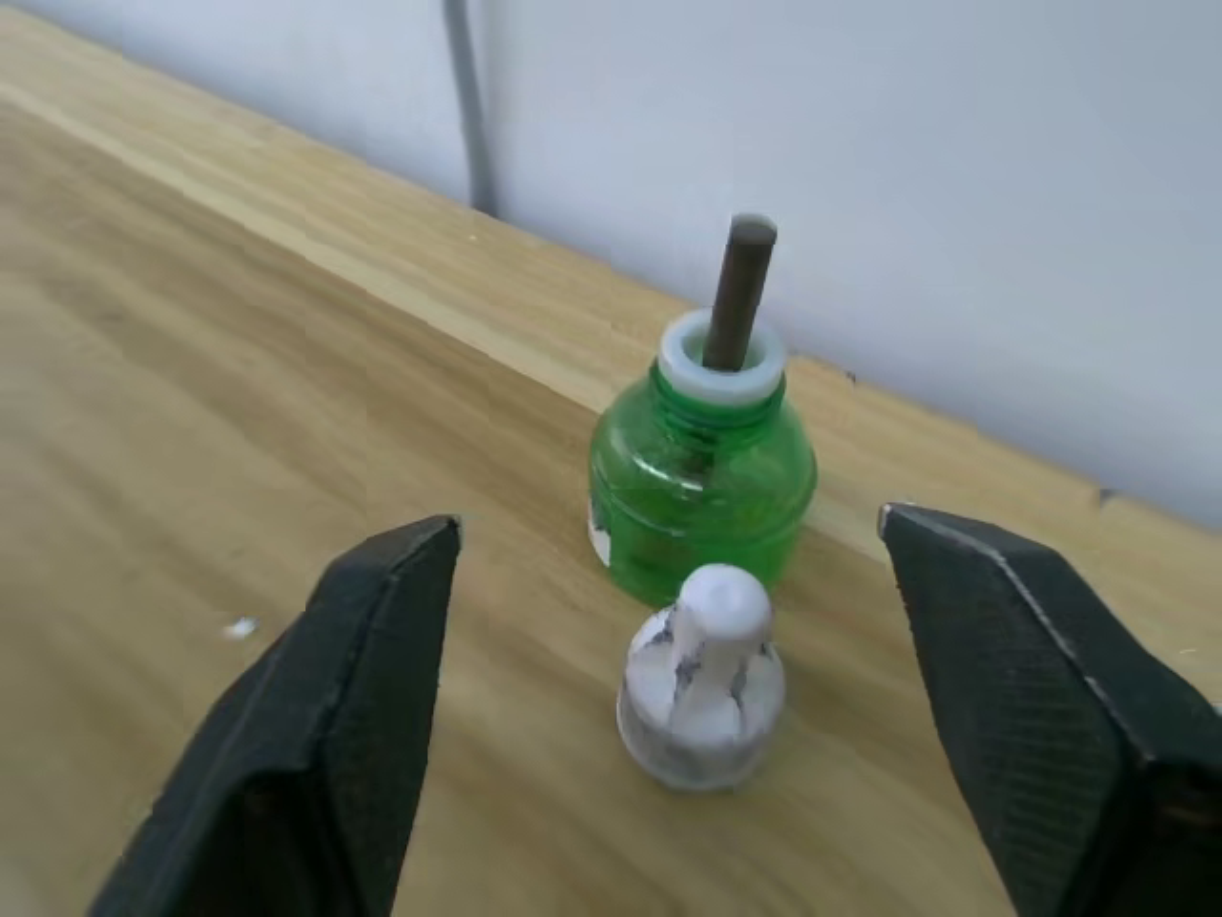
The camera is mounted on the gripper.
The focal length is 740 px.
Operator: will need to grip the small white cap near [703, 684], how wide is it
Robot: About 2.6 centimeters.
